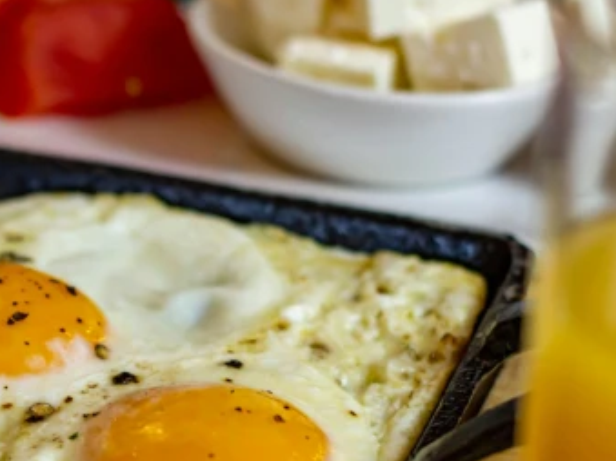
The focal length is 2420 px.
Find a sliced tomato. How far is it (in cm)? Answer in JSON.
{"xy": [95, 58], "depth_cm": 61.3}
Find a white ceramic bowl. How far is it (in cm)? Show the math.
Position in the image: (358, 111)
Edges: (206, 64), (511, 155)
Size in pixels = sqrt((511 - 206)^2 + (155 - 64)^2) = 318 px
True size ≈ 7.5 cm
Depth = focal length * true size / size in pixels = 2420 * 7.5 / 318 = 57.1 cm
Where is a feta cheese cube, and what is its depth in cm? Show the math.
Position in the image: (486, 49)
Edges: (406, 68), (553, 35)
Size in pixels = sqrt((553 - 406)^2 + (68 - 35)^2) = 151 px
True size ≈ 3.5 cm
Depth = focal length * true size / size in pixels = 2420 * 3.5 / 151 = 56.1 cm
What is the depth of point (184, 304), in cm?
48.9
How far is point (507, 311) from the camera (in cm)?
47.1
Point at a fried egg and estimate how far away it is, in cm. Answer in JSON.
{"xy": [99, 383], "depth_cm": 46.3}
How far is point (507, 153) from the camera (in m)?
0.58
